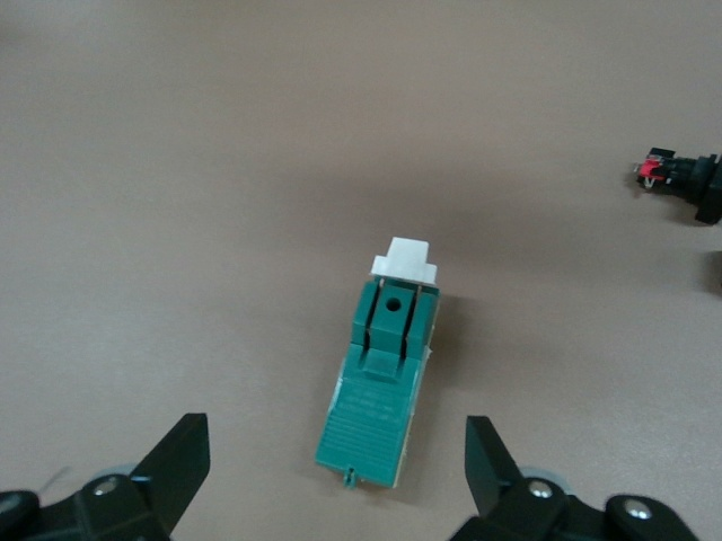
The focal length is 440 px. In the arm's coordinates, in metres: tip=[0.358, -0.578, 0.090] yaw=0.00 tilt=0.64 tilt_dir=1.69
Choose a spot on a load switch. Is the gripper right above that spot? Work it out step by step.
Load switch: at (386, 372)
Spot straight below the gripper: (358, 467)
Gap right in the image ≈ 0.017 m
Gap up in the image ≈ 0.047 m
Image right, in the arm's axes = (cos(yaw), sin(yaw)) = (cos(0.00), sin(0.00)) = (1.000, 0.000)
Image up, in the arm's axes = (-sin(yaw), cos(yaw)) = (0.000, 1.000)
Move = gap right × image right + gap up × image up = 0.017 × (1.000, 0.000) + 0.047 × (0.000, 1.000) = (0.017, 0.047) m
Goal = tip + move = (0.358, -0.578) + (0.017, 0.047) = (0.375, -0.531) m
Distance to move = √(0.017² + 0.047²) = 0.050 m
Lined up (within 0.02 m)? 0.050 ≥ 0.02, so no
